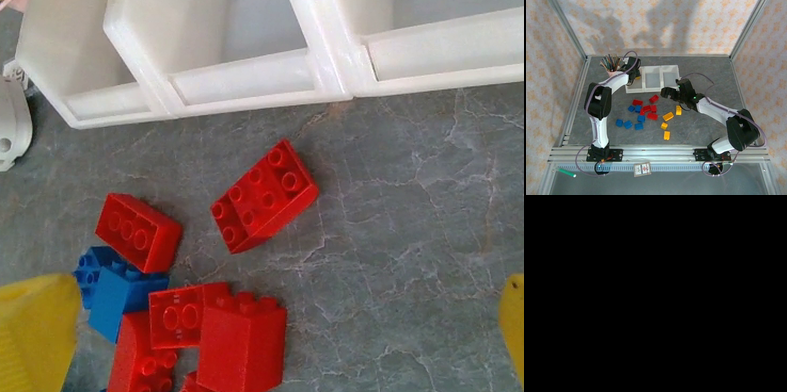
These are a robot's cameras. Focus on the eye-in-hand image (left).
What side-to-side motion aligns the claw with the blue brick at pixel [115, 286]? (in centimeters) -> left 11cm
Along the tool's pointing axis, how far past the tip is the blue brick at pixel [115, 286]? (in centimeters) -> 12cm
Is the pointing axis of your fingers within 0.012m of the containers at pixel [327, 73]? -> no
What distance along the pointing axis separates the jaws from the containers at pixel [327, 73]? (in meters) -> 0.11m
